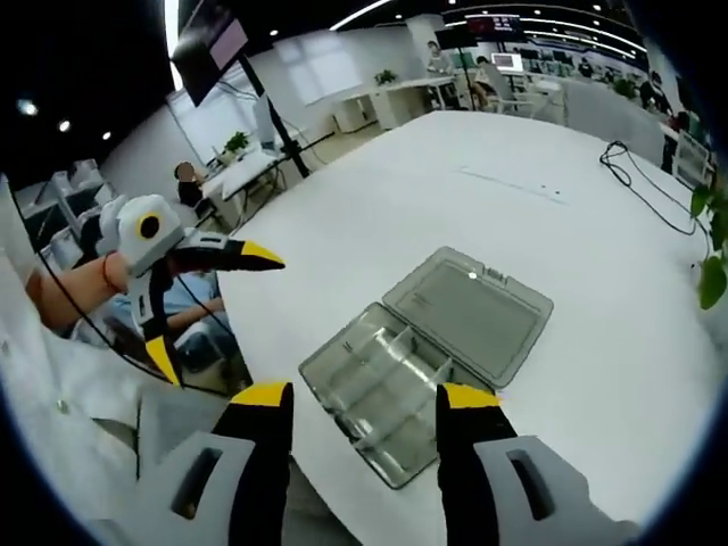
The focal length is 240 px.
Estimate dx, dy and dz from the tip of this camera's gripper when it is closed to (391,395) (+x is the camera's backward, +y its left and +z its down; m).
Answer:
(-0.103, -0.024, 0.059)

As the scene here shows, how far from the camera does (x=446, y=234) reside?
358 millimetres

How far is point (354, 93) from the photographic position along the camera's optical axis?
392.7cm

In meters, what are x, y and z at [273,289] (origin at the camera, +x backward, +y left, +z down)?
(-0.411, 0.163, 0.019)

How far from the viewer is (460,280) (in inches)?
10.51

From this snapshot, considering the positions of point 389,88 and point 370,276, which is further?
point 389,88

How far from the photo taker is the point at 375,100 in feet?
10.043

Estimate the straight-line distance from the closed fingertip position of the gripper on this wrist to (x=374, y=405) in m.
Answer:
0.123

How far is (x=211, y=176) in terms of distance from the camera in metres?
2.385

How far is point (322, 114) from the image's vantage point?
413.2 cm

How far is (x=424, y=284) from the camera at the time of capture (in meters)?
0.277

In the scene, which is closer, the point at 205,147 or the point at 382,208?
the point at 382,208

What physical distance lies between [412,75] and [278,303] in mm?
6204

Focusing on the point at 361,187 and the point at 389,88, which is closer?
the point at 361,187

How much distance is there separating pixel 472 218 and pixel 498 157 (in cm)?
27.8

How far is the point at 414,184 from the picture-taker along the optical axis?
49.3cm

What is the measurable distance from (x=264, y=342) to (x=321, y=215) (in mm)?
316

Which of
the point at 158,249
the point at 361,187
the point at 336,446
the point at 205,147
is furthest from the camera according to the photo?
the point at 205,147

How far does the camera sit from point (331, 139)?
14.074 ft

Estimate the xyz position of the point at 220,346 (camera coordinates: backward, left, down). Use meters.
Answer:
(-0.797, 0.567, 0.265)

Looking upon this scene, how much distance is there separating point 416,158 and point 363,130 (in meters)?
4.274

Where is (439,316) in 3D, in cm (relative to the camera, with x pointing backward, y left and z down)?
(-24.4, -7.9, 4.0)

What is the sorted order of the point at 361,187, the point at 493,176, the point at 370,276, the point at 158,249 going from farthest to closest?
the point at 361,187 > the point at 493,176 > the point at 370,276 > the point at 158,249

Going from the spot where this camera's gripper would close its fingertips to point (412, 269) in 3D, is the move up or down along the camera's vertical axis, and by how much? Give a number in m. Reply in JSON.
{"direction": "up", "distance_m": 0.075}

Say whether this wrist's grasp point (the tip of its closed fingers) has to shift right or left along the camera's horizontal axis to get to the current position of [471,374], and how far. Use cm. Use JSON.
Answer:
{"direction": "right", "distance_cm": 8.7}

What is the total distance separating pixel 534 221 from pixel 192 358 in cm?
122.0

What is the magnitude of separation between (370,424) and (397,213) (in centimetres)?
35.7
